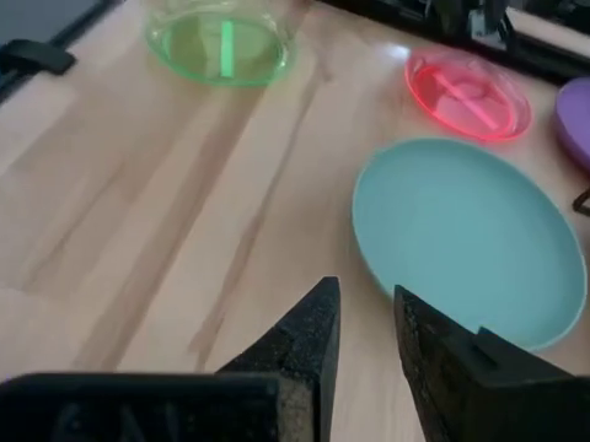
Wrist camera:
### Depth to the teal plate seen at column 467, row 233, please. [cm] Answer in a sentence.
The camera sees the teal plate seen at column 467, row 233 at a depth of 33.2 cm.

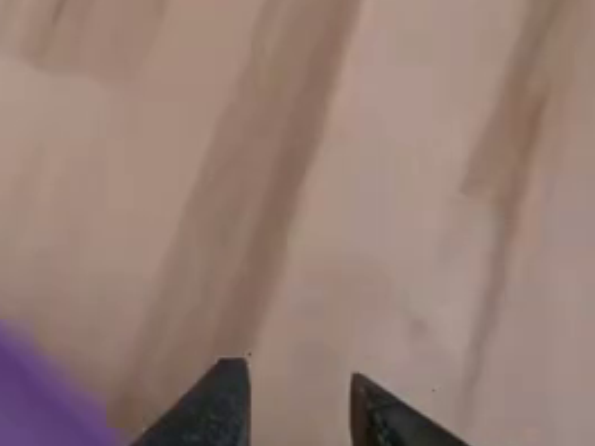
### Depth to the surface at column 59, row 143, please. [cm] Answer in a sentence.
The camera sees the surface at column 59, row 143 at a depth of 17.2 cm.

